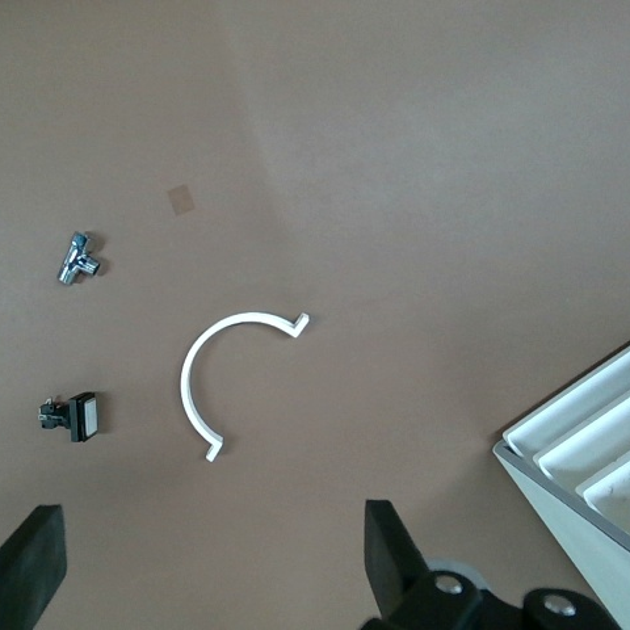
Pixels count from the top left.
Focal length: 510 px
| shift to point the gripper at the curved white clip | 1 centimetre to the right, 3 centimetres up |
| jaw tips to the curved white clip forward along the gripper's pointing direction | 41 centimetres |
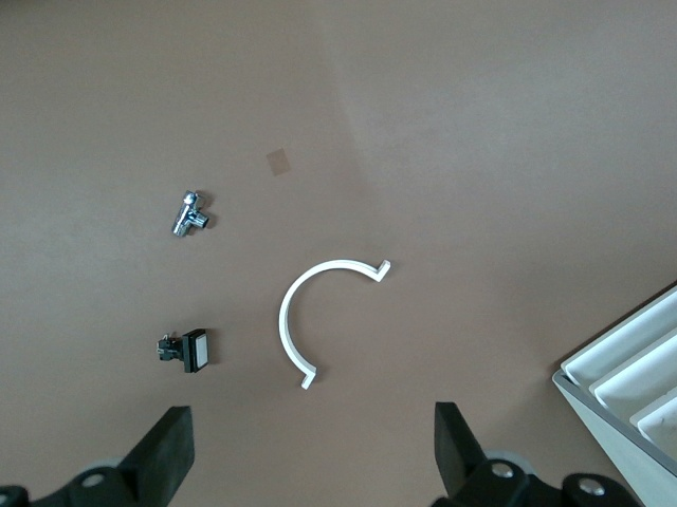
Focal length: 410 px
| shift to point the gripper at the curved white clip | 4 centimetres to the right, 2 centimetres up |
| jaw tips to the curved white clip forward along the gripper's pointing direction | 36 centimetres |
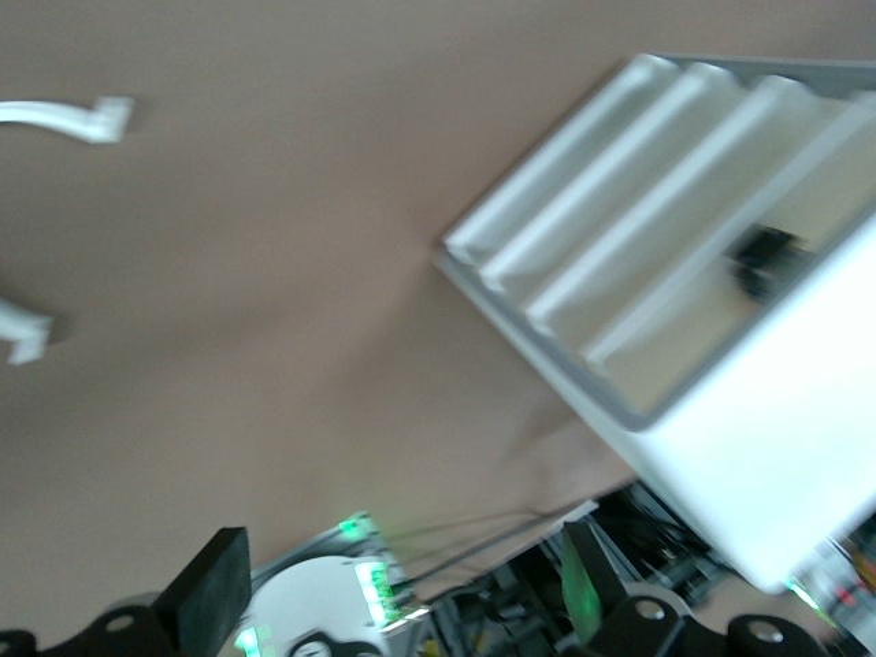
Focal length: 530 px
| shift to point the gripper at the curved white clip at pixel column 25, row 329 | 29 centimetres to the left, 5 centimetres up |
| jaw tips to the curved white clip at pixel column 25, row 329 forward along the gripper's pointing direction | 21 centimetres |
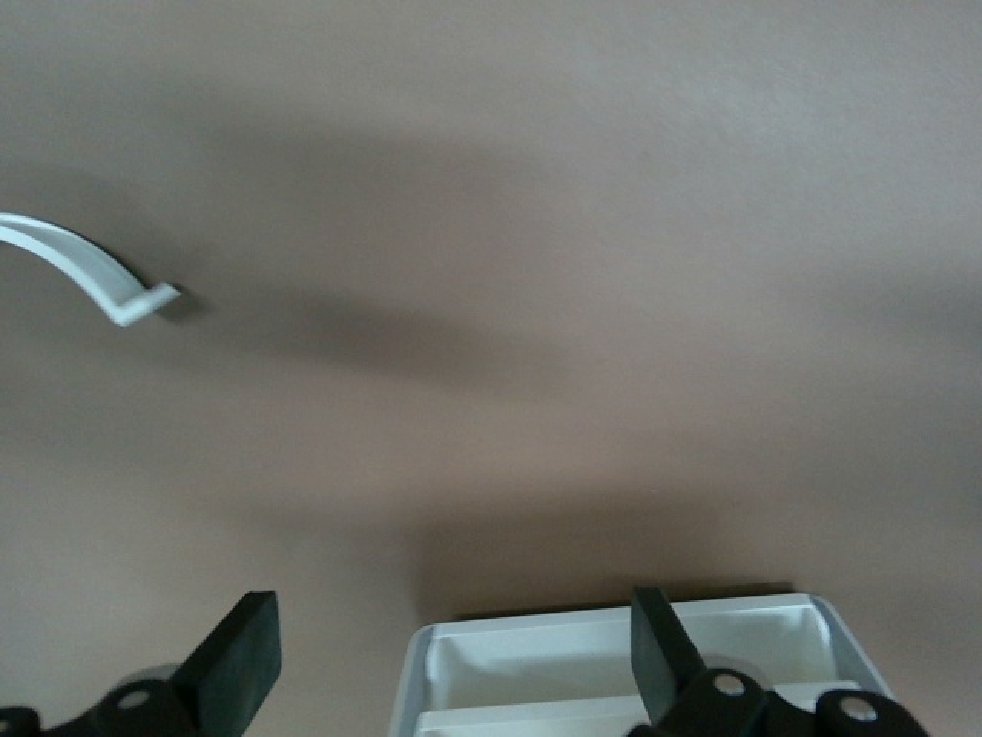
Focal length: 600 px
| shift to point the gripper at the curved white clip | 21 centimetres to the left, 11 centimetres up |
| jaw tips to the curved white clip forward along the gripper's pointing direction | 15 centimetres |
